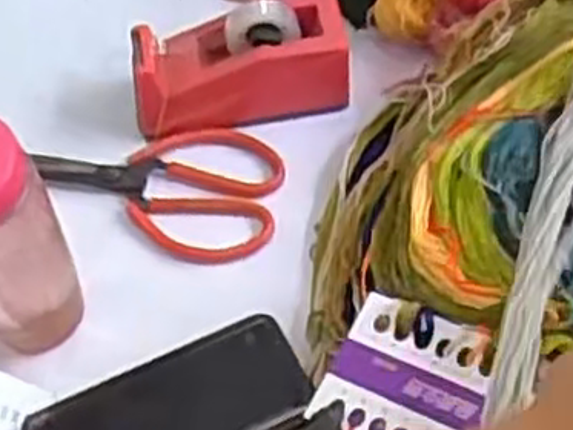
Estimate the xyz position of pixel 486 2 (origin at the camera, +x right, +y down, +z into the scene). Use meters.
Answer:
(0.140, -0.149, 0.730)

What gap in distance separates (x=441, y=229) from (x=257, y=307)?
0.439ft

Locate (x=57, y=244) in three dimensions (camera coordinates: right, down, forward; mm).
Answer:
(-138, 18, 624)

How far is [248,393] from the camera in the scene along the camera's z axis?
62.6 centimetres

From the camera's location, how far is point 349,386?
59.2 centimetres

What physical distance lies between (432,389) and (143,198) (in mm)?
256

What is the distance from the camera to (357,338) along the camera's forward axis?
60.7 centimetres

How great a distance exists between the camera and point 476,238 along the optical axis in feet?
1.992

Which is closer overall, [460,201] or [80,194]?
[460,201]

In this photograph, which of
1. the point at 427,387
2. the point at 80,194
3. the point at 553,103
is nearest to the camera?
the point at 427,387

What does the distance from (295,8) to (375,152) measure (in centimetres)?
12.0

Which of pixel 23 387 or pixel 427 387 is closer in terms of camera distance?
pixel 427 387

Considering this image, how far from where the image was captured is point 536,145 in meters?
0.634

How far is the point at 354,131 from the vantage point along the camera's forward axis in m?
0.751

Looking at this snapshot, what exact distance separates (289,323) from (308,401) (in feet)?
0.202

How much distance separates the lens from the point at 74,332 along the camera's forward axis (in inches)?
26.80

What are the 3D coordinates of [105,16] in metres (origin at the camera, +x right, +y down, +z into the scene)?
(-0.149, -0.163, 0.852)

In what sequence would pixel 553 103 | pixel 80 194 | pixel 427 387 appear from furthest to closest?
pixel 80 194
pixel 553 103
pixel 427 387

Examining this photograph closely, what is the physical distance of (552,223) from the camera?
594 mm

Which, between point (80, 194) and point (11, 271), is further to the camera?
point (80, 194)

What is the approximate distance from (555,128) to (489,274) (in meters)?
0.099

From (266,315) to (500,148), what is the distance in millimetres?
180

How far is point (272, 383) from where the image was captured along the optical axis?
2.076 feet
